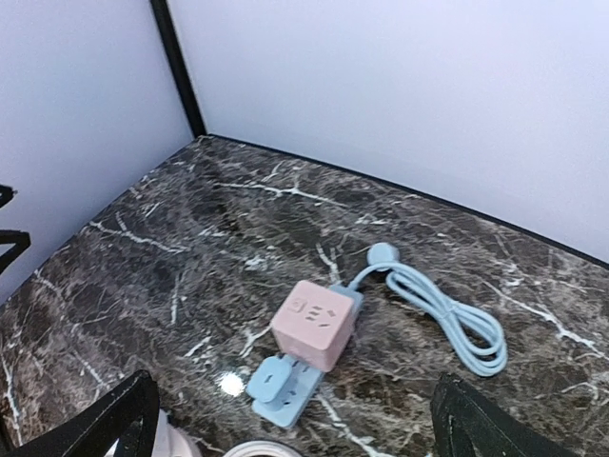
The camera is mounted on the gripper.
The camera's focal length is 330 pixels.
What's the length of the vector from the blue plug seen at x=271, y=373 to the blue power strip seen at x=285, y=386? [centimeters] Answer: 1.8
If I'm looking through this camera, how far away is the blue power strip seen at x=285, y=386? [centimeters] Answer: 27.4
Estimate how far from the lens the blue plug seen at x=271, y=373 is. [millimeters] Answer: 273
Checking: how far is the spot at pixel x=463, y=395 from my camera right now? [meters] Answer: 0.075
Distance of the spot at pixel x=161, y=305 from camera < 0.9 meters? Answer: Yes.
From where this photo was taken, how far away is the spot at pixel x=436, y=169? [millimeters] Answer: 493
